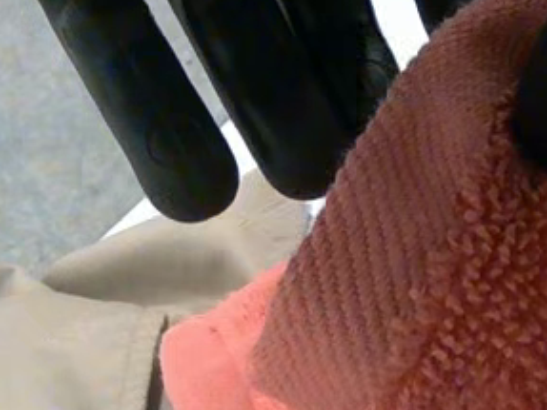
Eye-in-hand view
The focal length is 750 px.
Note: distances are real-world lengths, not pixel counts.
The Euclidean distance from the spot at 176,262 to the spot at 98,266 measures 4 cm.
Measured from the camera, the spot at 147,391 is 19 cm away.
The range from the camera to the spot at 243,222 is 27 cm.
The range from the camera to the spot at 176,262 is 28 cm.
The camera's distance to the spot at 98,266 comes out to 30 cm.
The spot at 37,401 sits 20 cm from the camera.
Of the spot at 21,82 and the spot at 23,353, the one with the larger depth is the spot at 21,82.
